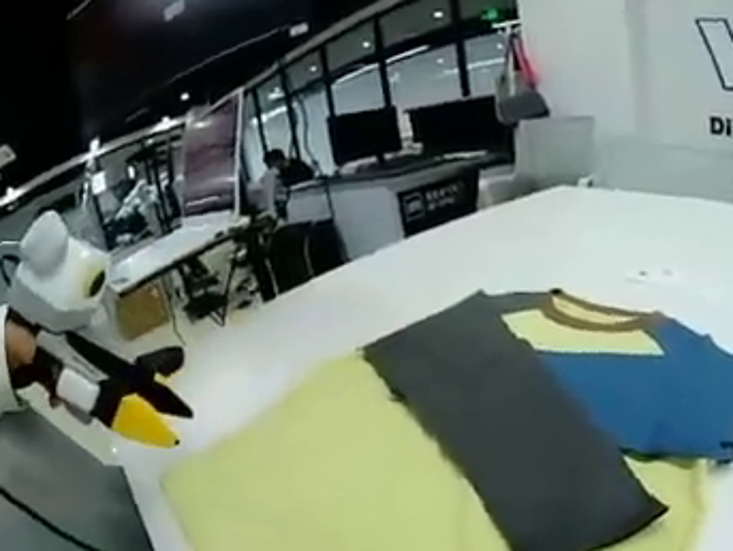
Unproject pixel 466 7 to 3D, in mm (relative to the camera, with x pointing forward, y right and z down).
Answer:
(3600, 727, -2550)

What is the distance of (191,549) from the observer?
0.934 feet

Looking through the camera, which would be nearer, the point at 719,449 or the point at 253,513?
the point at 719,449

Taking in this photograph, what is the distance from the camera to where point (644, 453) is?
26.6 cm

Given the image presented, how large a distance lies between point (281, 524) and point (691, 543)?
286 millimetres

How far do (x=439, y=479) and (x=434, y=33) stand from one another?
4.41 m

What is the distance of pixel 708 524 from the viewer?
0.604 feet

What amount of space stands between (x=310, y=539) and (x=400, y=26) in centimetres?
474.0

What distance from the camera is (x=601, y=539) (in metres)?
0.20

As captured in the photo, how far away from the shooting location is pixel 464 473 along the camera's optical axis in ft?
1.00

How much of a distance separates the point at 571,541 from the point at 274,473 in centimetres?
25.8

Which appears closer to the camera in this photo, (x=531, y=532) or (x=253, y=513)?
(x=531, y=532)

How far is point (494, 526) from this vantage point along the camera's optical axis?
244 mm

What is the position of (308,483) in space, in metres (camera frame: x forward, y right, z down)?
(0.339, -0.053, 0.165)

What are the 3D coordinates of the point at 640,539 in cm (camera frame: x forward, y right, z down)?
(19.5, 15.8, 15.1)

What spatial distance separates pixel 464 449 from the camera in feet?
1.05

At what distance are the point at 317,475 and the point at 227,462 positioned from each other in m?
0.11

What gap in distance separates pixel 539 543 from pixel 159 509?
332mm

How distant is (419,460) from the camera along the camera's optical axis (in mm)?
336

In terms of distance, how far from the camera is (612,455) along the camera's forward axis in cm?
26.6
